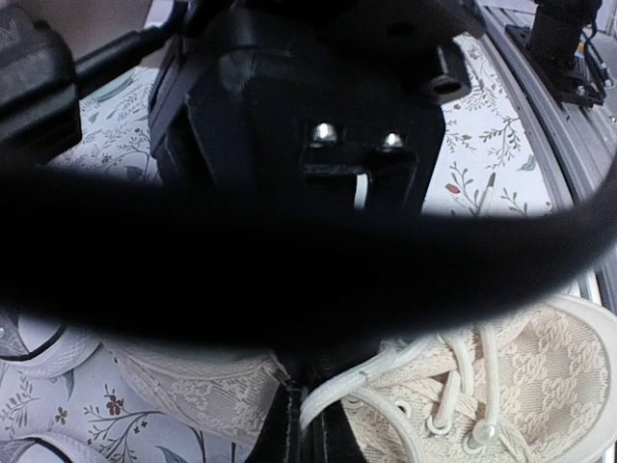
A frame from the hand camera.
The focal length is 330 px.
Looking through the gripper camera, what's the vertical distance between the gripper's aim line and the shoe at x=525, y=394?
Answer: down by 0.017 m
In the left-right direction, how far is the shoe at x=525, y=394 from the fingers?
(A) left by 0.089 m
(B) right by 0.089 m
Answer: (B)
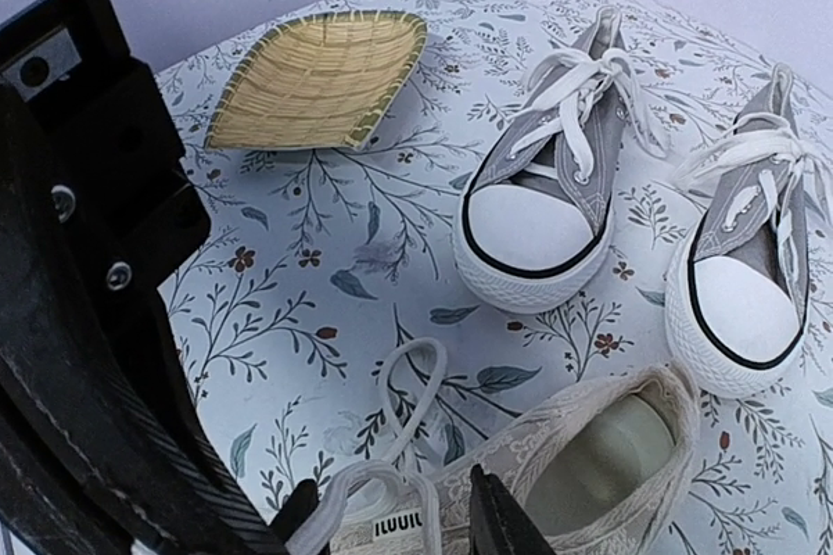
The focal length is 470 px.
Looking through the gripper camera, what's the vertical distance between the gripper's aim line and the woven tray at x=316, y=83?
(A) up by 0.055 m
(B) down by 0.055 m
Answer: (A)
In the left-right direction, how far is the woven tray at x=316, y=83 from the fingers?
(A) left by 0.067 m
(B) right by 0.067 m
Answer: (A)
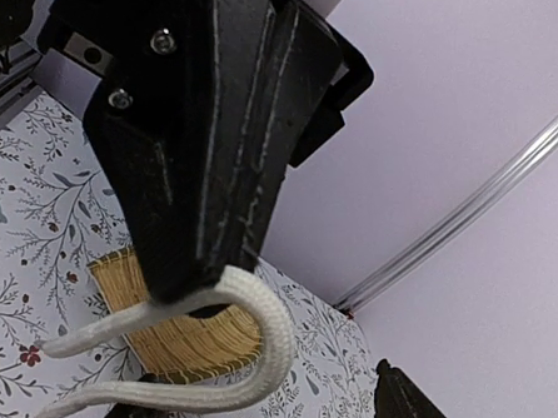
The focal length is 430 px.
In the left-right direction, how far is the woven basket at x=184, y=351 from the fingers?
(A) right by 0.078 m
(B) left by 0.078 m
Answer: (B)
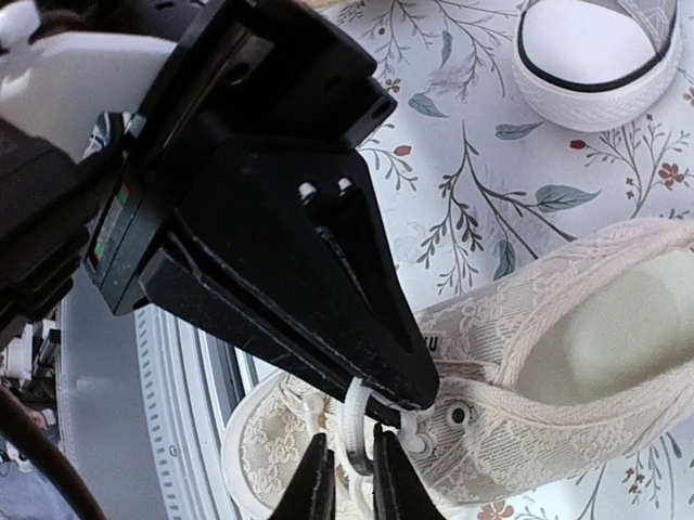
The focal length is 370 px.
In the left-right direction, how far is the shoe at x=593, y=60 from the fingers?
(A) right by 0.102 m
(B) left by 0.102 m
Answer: (A)
